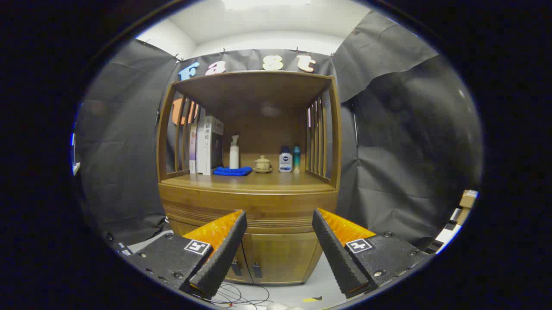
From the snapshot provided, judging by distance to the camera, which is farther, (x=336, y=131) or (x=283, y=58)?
(x=283, y=58)

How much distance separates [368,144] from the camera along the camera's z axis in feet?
2.877

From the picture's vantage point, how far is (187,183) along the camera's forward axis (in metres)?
0.358

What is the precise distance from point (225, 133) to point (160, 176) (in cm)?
43.7

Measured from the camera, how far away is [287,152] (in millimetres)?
683

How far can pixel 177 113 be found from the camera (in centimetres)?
100.5

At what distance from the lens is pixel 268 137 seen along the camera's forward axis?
70.9 cm

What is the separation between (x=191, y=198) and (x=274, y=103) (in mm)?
572

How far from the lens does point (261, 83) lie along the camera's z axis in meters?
0.417

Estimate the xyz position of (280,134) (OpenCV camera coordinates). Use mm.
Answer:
(4, -157, 713)

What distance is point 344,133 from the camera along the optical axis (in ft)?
3.202

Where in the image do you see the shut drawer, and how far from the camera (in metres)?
(248, 206), 0.340 metres

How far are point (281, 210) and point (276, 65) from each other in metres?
1.287

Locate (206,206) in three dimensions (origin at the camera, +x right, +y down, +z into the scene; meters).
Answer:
(-0.203, 0.143, 0.333)

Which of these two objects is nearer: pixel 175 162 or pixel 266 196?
pixel 266 196

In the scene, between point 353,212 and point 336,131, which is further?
point 353,212

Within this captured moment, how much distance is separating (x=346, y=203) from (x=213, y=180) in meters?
0.932

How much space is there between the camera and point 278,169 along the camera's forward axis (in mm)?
716
